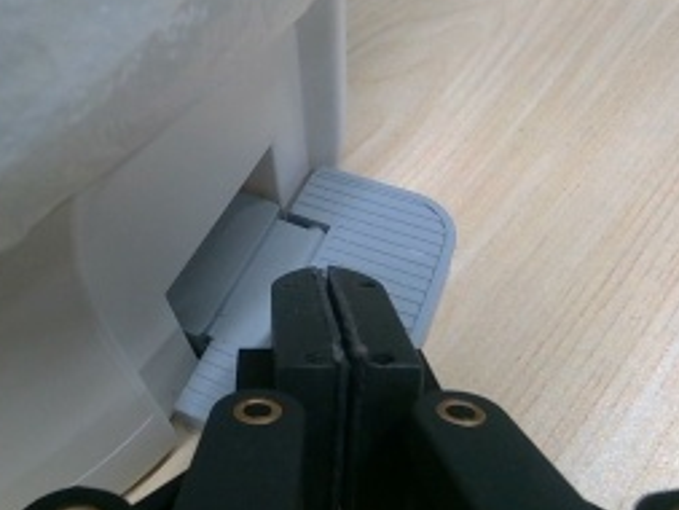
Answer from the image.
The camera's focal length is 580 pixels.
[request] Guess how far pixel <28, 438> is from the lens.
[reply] 8.0 centimeters
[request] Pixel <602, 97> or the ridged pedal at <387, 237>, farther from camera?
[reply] Pixel <602, 97>
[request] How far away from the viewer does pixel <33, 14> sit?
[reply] 3.4 centimeters
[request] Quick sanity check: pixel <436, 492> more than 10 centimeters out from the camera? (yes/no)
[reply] No
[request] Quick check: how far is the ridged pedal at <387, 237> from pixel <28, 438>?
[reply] 8.1 centimeters
